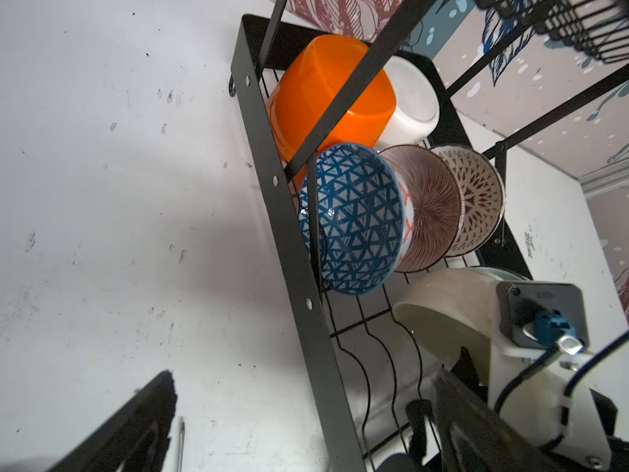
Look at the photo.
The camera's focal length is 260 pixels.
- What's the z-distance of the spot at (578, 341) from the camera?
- Roughly 0.145 metres from the viewpoint.
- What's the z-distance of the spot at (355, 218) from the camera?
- Roughly 0.219 metres from the viewpoint.
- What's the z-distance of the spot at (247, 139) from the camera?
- Roughly 0.256 metres from the viewpoint.
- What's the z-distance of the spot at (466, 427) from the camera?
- Roughly 0.078 metres from the viewpoint.
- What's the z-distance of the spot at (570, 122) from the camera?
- Roughly 0.582 metres from the viewpoint.
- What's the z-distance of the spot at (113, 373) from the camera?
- Roughly 0.179 metres from the viewpoint.
